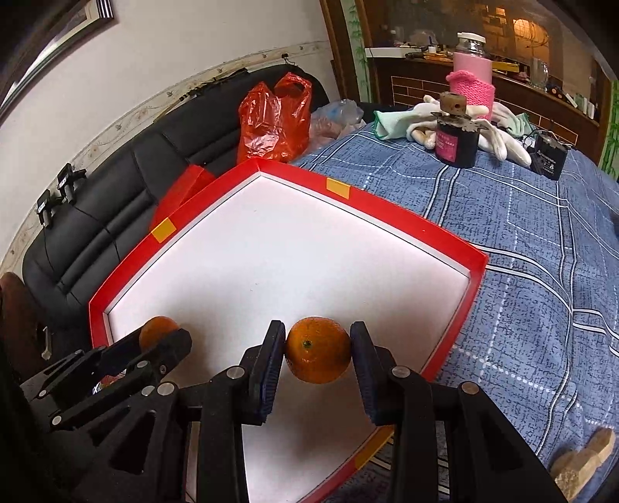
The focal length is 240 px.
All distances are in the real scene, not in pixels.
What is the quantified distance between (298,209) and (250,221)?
4.9 cm

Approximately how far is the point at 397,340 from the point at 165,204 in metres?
0.853

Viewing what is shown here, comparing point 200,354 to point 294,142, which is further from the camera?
point 294,142

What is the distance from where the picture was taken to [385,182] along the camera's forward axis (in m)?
0.225

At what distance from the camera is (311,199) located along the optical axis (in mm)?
225

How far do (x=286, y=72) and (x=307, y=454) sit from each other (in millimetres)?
1384

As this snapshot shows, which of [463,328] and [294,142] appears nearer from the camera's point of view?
[463,328]

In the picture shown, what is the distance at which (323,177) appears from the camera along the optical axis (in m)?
0.203

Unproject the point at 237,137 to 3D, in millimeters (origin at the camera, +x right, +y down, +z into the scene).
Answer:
(-352, -576, 918)

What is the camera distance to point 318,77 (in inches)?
48.30

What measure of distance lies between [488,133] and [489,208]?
0.145 m

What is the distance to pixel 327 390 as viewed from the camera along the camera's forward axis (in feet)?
0.405

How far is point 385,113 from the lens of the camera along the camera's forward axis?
25.2cm

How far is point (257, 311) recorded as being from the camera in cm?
16.2

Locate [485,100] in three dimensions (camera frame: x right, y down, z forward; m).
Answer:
(0.262, -0.257, 0.228)

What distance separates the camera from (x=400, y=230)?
0.176 meters

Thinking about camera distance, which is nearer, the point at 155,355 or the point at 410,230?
the point at 155,355

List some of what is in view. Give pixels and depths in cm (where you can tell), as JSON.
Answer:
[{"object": "blue checked tablecloth", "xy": [542, 240]}, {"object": "pink label", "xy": [445, 147], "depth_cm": 23.0}, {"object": "pink knitted-sleeve bottle", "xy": [472, 77]}]
